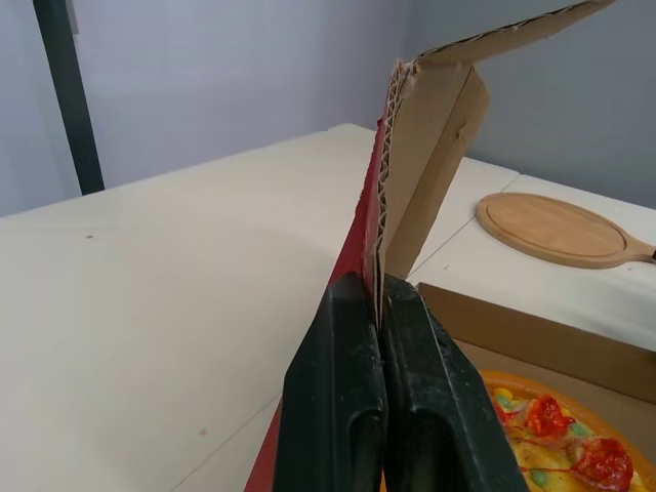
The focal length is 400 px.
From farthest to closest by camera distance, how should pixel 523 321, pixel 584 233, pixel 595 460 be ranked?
pixel 584 233 > pixel 523 321 > pixel 595 460

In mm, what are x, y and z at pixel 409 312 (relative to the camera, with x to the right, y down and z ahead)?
(14, 12, 72)

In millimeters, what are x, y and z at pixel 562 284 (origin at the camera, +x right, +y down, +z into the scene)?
(262, 43, 449)

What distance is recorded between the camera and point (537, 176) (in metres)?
0.797

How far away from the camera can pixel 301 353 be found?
0.066 metres

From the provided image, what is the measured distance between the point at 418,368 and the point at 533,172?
853mm

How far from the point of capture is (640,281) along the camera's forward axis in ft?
1.527

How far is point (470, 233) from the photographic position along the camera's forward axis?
21.03 inches

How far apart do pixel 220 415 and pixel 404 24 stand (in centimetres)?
92.4

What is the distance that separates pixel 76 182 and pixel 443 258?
0.608 meters

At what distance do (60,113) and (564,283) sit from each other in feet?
2.422

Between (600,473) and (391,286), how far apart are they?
0.236 m

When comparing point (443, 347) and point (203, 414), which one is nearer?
point (443, 347)

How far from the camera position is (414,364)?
62 mm

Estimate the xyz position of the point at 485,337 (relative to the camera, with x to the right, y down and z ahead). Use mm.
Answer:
(129, 76, 332)

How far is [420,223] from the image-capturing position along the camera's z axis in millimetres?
218

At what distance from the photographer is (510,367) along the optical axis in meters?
0.324

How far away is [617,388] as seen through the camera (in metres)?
0.311

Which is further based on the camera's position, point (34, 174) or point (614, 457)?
point (34, 174)

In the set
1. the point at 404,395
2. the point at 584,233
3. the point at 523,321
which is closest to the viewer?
the point at 404,395

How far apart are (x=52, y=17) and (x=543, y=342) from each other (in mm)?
701

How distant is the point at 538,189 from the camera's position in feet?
2.311

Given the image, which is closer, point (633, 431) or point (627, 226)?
point (633, 431)
